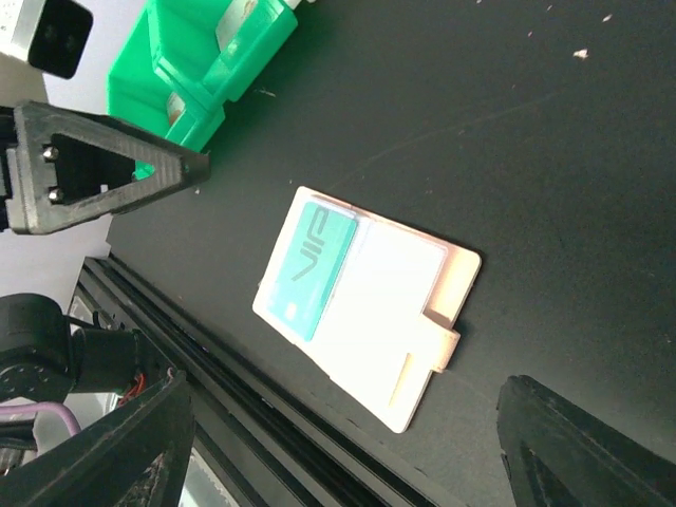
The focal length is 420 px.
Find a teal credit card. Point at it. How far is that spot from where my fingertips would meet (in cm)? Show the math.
Where the fingertips would meet: pixel (345, 398), depth ≈ 9.6 cm
Teal credit card: pixel (308, 274), depth ≈ 28.6 cm
Ahead = object depth − fingertip depth = 28.6 − 9.6 = 19.0 cm
Right of the fingertips ≈ -2.0 cm
Down from the fingertips ≈ -2.0 cm
Total distance = √(ahead² + right² + down²) = √(19.0² + (-2.0)² + (-2.0)²) = 19.2 cm
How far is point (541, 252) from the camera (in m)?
0.192
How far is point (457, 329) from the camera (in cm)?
21.3
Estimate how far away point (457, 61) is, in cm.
24.7
